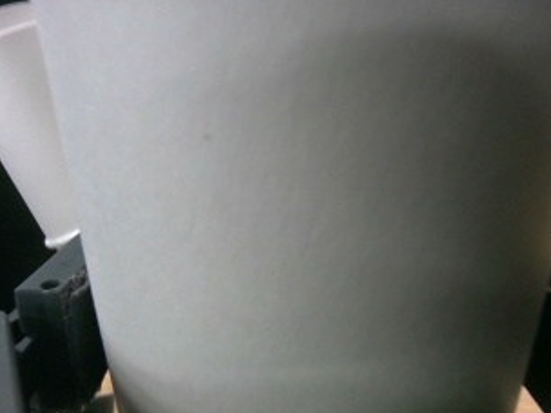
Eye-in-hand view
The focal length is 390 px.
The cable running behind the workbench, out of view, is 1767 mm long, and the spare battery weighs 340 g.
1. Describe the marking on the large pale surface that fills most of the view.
A tiny dark speck
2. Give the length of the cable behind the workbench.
The cable behind the workbench is 1767 mm long.
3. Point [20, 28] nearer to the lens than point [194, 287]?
no
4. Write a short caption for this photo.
A pale, tapered surface fills a close-up view, with a white cup-like object and a black part at the left.
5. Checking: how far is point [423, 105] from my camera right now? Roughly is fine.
roughly 4cm
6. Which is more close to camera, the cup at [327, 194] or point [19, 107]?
the cup at [327, 194]
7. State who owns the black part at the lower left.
Can't tell from the photo
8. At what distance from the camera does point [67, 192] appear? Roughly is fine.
roughly 20cm
